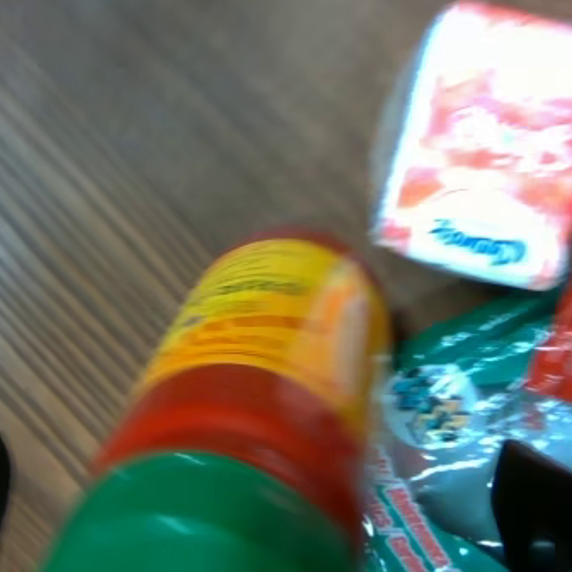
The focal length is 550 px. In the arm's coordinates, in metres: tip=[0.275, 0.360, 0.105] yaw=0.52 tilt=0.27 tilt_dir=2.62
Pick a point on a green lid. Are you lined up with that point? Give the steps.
Green lid: pixel (184, 513)
Spot straight below the gripper: (294, 296)
Error right in the picture ≈ -0.002 m
Error up in the picture ≈ 0.014 m, ignoring height (the point only appears below the landing spot because of the viewpoint)
Picture right, in the arm's axes = (cos(yaw), sin(yaw)) = (cos(0.52), sin(0.52)) = (0.868, 0.497)
Picture up, in the arm's axes = (-sin(yaw), cos(yaw)) = (-0.497, 0.868)
Move = error right × picture right + error up × picture up = -0.002 × (0.868, 0.497) + 0.014 × (-0.497, 0.868) = (-0.009, 0.011) m
Target = tip + move = (0.275, 0.360) + (-0.009, 0.011) = (0.266, 0.371) m
Length of the move = √((-0.009)² + 0.011²) = 0.014 m
Lined up (within 0.02 m)? 0.014 < 0.02, so yes
